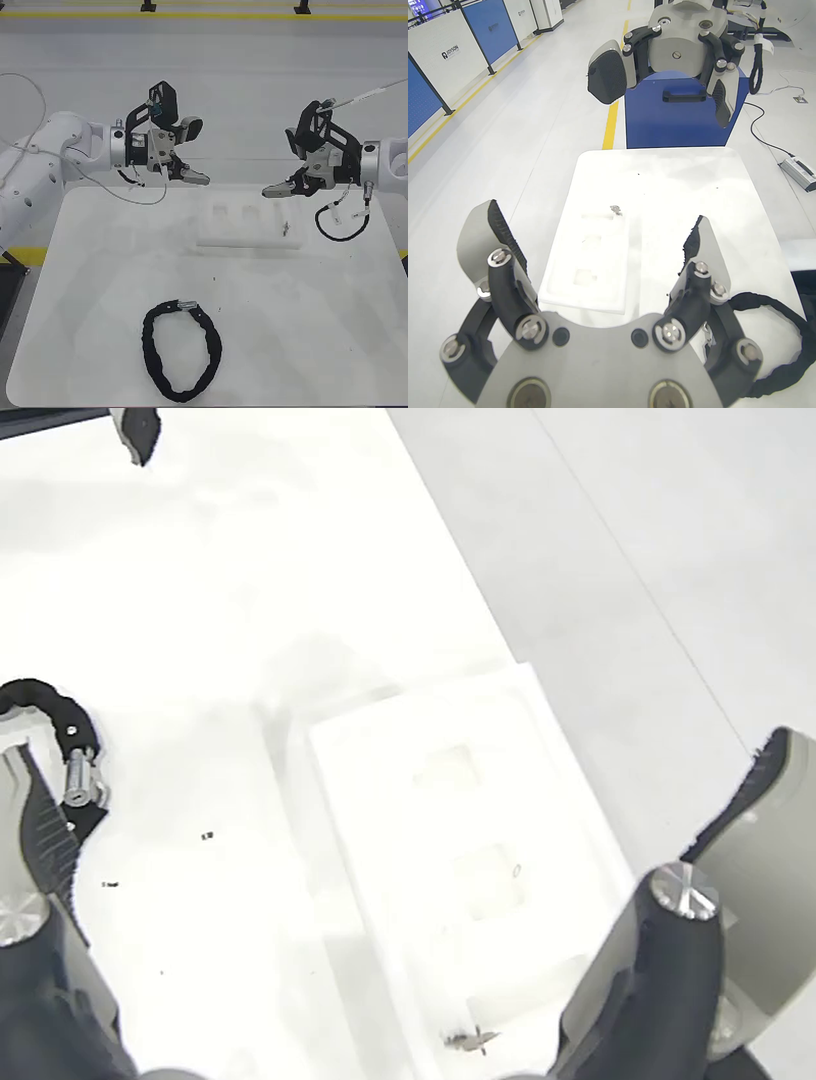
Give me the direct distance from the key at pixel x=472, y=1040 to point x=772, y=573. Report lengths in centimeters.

141.1 centimeters

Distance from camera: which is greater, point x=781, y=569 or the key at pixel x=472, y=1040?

point x=781, y=569

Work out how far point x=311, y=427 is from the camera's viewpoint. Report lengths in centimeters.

63.5 centimeters

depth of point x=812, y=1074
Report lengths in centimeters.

106.3 centimeters

